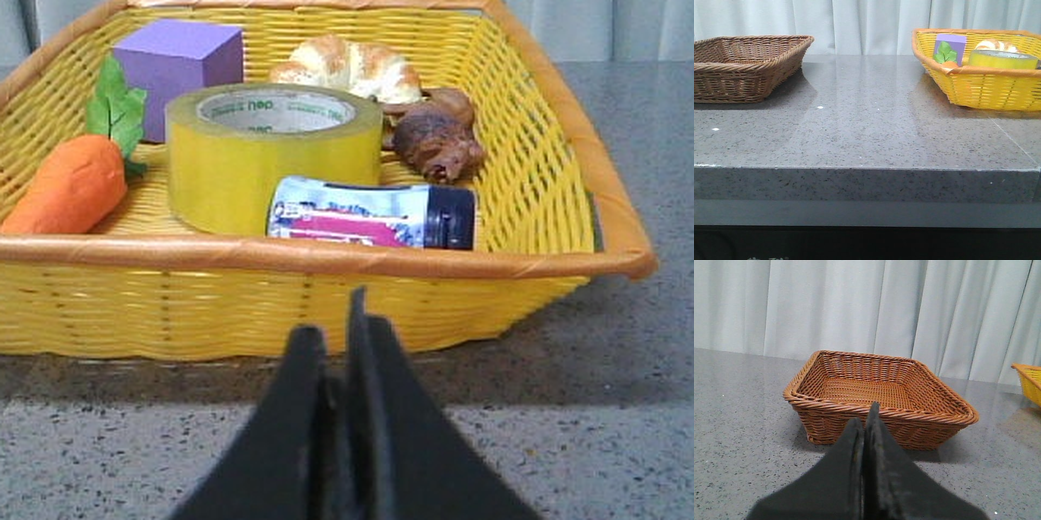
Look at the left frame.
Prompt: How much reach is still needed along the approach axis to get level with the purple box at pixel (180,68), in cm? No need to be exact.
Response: About 38 centimetres, forward only.

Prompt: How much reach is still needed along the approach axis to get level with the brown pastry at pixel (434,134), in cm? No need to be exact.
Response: About 33 centimetres, forward only.

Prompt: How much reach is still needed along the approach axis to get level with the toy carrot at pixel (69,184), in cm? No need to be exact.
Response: About 26 centimetres, forward only.

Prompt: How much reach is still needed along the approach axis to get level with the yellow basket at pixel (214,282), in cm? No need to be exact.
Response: About 14 centimetres, forward only.

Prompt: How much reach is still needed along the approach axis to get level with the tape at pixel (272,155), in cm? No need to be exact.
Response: About 26 centimetres, forward only.

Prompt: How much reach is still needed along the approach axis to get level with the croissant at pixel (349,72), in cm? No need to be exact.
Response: About 40 centimetres, forward only.

